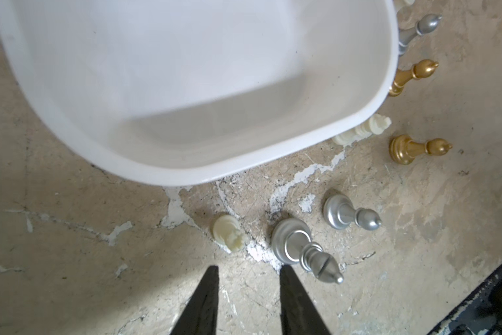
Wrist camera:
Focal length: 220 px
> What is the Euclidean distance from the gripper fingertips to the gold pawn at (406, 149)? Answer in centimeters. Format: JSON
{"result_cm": 17.2}
